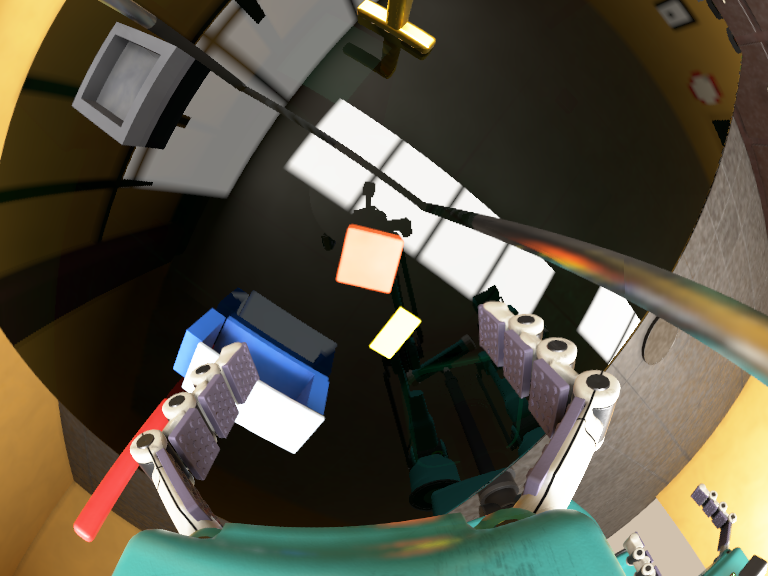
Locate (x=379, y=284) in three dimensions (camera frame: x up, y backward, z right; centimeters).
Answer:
(0.3, -29.6, -0.4)

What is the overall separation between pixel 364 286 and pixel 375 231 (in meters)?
0.054

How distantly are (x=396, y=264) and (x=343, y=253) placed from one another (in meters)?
0.051

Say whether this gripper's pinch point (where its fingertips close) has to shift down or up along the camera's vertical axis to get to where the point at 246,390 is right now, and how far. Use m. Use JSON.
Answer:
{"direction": "down", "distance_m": 0.021}

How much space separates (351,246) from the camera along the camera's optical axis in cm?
28.3

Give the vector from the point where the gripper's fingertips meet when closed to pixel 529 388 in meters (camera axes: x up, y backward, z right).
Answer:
(-0.010, 0.044, 0.066)

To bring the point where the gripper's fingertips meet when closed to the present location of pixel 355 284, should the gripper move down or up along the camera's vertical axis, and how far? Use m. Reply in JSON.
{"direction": "up", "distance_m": 0.031}

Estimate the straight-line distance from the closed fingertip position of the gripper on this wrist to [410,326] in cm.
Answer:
19.8

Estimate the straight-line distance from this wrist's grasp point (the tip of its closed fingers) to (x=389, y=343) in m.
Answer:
0.202

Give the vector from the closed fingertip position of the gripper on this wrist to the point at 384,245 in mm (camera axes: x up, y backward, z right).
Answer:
(68, -138, 11)

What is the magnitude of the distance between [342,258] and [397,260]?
0.052 metres

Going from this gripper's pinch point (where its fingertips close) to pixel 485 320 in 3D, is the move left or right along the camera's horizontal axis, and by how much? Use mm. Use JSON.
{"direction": "right", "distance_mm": 57}

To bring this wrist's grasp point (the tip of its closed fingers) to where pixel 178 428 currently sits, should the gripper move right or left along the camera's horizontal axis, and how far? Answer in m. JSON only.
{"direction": "left", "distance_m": 0.059}

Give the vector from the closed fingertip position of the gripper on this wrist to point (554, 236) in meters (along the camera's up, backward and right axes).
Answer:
(0.060, -0.022, 0.116)

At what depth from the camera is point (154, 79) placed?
20.2cm

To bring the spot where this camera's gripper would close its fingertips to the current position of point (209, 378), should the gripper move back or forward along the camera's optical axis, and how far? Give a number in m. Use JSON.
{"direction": "back", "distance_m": 0.034}

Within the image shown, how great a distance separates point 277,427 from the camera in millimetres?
284

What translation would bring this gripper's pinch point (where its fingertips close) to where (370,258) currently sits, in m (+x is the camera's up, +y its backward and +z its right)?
(0.056, -0.141, -0.002)

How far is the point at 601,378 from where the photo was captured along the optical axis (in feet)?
0.234

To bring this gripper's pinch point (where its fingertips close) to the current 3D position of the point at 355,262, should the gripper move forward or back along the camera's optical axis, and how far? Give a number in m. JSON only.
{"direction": "forward", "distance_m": 0.141}
